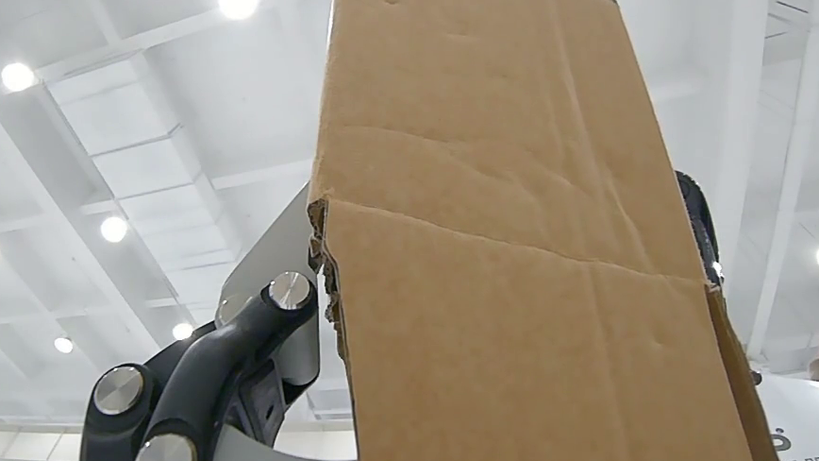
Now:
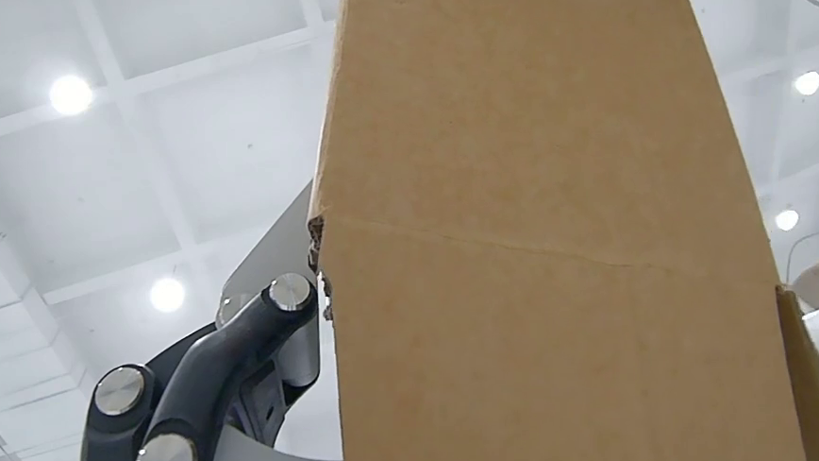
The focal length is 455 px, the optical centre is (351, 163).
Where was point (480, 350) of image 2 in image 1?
moved
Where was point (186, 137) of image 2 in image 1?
hidden
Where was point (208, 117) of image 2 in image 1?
hidden
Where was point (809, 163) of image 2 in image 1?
out of view
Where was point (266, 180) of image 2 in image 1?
hidden
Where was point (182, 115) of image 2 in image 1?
hidden
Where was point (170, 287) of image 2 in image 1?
hidden
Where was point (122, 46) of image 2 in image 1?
out of view
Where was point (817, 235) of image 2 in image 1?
out of view
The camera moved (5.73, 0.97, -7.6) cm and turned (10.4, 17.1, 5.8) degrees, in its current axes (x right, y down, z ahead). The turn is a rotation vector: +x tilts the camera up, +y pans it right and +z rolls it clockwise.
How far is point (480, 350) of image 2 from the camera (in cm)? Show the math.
Match in image 1: it moved, so can't triangulate
Depth ≈ 6.6 cm
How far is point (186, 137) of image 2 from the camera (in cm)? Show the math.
Match in image 1: hidden, so can't triangulate
Depth ≈ 328.1 cm
